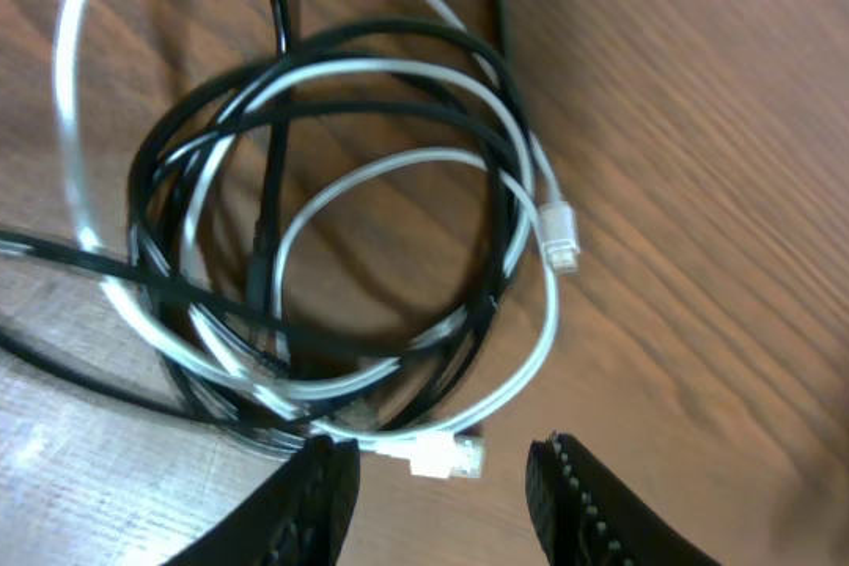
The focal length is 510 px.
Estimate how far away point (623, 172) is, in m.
0.197
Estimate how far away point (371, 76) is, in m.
0.161
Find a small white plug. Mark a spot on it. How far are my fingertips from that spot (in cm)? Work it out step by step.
Where the fingertips would meet: pixel (440, 464), depth ~ 9.5 cm
Small white plug: pixel (562, 249), depth ~ 17.5 cm
Forward = object depth - fingertip depth = 17.5 - 9.5 = 8.0 cm
Right of the fingertips ~ 4.1 cm
Down from the fingertips ~ -4.6 cm
Straight-line distance = sqrt(forward**2 + right**2 + down**2) = sqrt(8.0**2 + 4.1**2 + (-4.6)**2) = 10.1 cm
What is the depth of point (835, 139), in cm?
23.4
